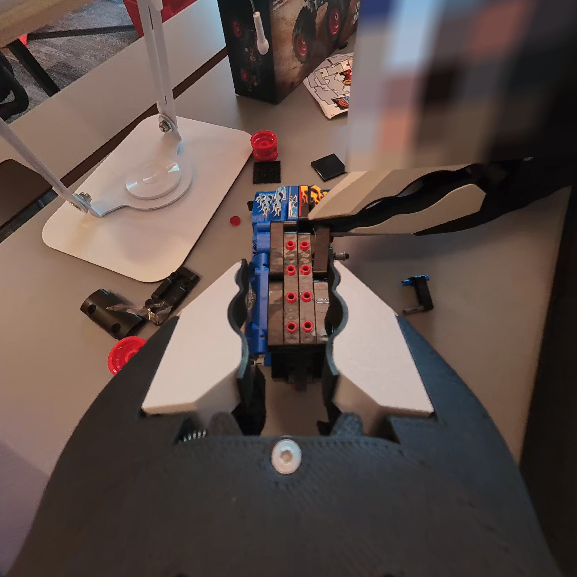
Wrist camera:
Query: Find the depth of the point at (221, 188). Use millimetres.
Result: 274
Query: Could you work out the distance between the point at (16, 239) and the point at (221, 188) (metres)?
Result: 0.225
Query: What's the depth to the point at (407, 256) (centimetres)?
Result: 23.3
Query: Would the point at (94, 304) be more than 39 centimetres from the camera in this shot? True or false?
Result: false
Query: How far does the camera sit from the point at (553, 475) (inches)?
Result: 5.9
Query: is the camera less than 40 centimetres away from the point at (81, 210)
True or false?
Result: true
